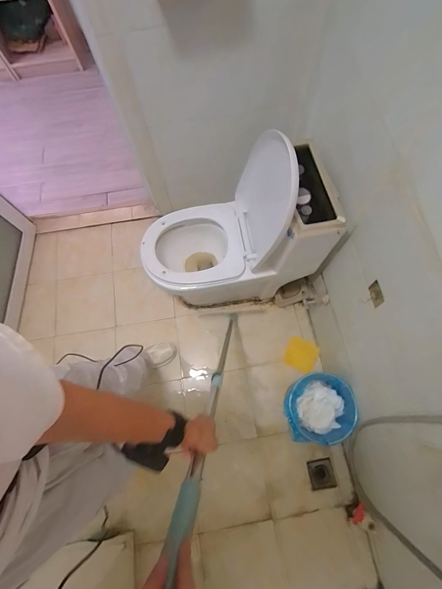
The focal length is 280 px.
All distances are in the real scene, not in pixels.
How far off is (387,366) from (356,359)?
0.416 ft

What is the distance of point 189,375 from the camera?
4.268ft

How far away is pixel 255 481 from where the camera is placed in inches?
44.03

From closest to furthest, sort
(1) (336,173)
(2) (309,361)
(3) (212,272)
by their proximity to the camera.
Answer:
1. (3) (212,272)
2. (1) (336,173)
3. (2) (309,361)

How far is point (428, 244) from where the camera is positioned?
1.10m

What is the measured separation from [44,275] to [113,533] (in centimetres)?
117.7

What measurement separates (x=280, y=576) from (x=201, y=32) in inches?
71.75

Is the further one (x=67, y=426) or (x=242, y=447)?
(x=242, y=447)

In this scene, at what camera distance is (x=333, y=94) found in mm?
976

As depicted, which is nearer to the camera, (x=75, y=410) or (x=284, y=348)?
(x=75, y=410)

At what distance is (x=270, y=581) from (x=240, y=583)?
112mm

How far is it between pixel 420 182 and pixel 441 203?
0.362ft

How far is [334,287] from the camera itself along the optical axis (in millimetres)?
1331

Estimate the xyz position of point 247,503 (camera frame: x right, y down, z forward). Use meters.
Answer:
(0.104, 0.817, 1.098)

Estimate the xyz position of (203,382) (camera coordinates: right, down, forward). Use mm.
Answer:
(-84, 415, 1319)

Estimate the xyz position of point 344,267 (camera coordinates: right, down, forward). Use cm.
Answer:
(57.3, -12.7, 130.6)

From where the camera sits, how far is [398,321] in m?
1.15

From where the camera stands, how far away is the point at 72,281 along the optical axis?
144.2 cm

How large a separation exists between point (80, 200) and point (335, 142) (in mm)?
1433

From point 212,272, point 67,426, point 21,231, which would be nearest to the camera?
point 67,426

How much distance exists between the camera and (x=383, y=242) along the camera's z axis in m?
1.20

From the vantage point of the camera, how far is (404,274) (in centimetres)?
116.2
